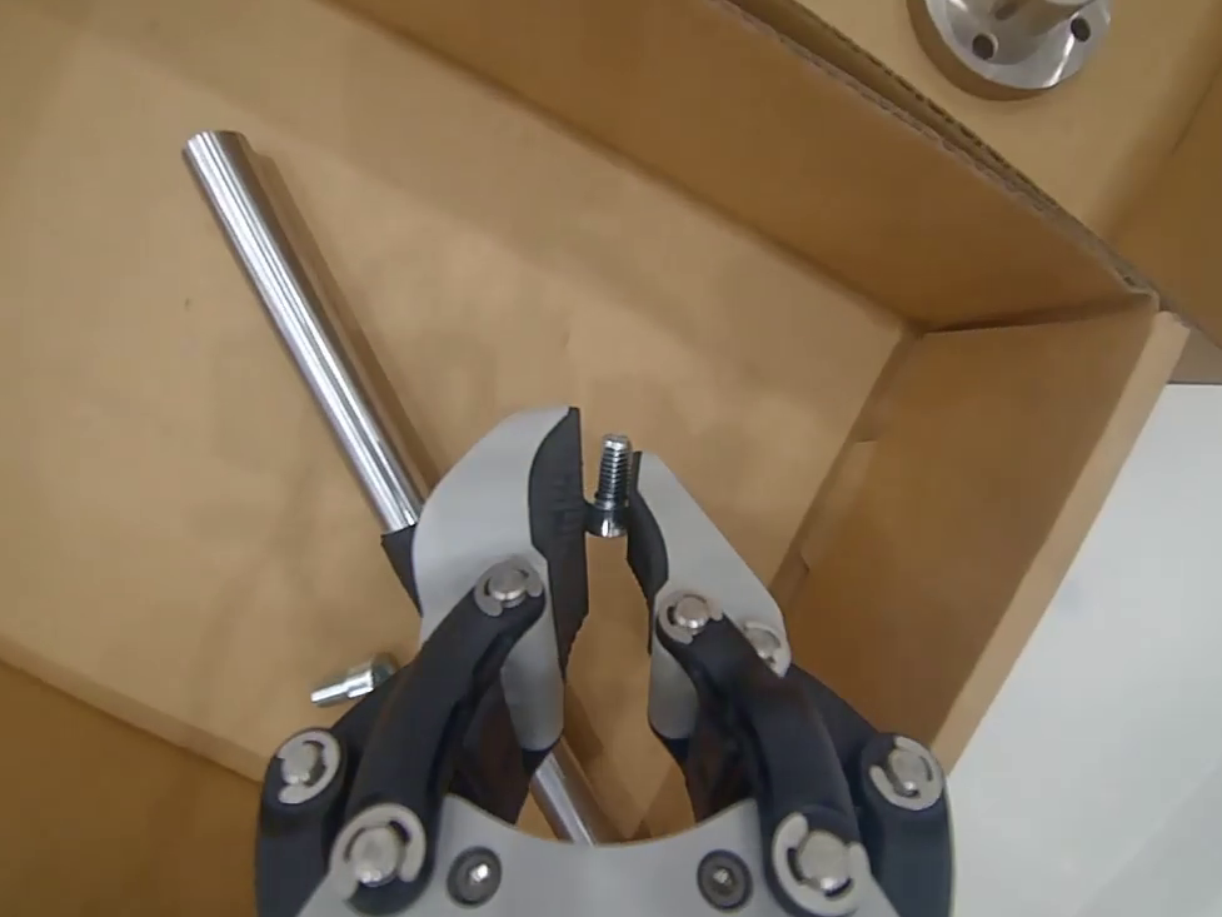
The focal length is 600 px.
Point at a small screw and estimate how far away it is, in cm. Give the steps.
Pixel: (612, 491)
Endpoints: (604, 538), (613, 435)
Size in pixels = √((613 − 604)² + (538 − 435)²) = 103 px
Physical size ≈ 2.2 cm
Depth = focal length × physical size ÷ size in pixels = 600 × 2.2 ÷ 103 = 12.8 cm
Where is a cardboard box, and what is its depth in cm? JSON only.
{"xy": [31, 210], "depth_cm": 14.4}
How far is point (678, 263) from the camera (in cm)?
16.1
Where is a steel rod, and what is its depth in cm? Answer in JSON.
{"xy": [307, 324], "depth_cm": 14.5}
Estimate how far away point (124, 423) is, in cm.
15.4
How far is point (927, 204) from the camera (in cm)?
11.8
